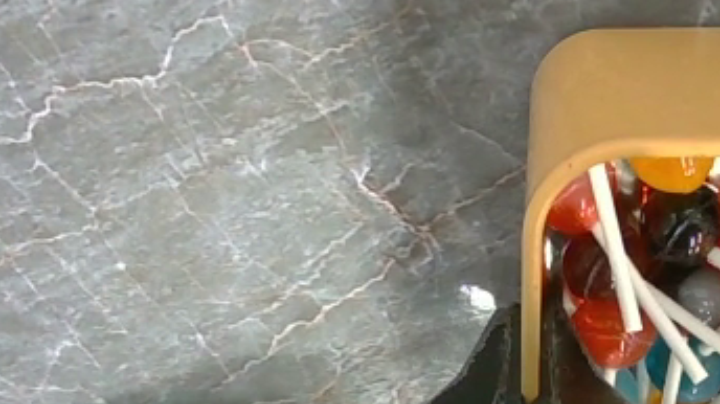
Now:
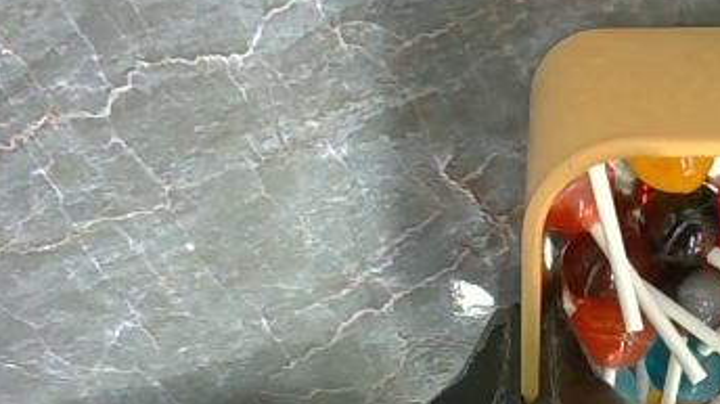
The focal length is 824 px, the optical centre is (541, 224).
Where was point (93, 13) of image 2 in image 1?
[6, 41]
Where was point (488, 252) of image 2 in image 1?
[413, 261]
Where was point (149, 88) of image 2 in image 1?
[67, 112]
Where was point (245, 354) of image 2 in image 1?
[184, 370]
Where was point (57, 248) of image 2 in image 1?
out of view
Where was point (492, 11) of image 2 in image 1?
[396, 24]
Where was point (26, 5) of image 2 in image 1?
out of view
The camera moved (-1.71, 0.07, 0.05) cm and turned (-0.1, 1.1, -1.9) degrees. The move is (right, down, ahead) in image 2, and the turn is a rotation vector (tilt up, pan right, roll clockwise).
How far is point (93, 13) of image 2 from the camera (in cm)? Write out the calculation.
Match in image 1: (6, 41)
Lens distortion: too large to triangulate
Depth ≈ 13.1 cm
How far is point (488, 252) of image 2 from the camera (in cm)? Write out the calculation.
Match in image 1: (413, 261)
Lens distortion: small
Corrected for the turn = (413, 261) rotated by (0.1, -1.1, 1.9) degrees = (396, 255)
Shift in x = 396 - 488 = -92 px
Pixels from centre = 396 - 541 = -145 px
Depth = (focal length × move right - pixels from centre × move ahead) / shift = (824 × (-1.71) - (-145) × 0.05) / (-92) = (-1409.04 - (-7.25)) / (-92) = -1401.79 / (-92) = 15.2 cm
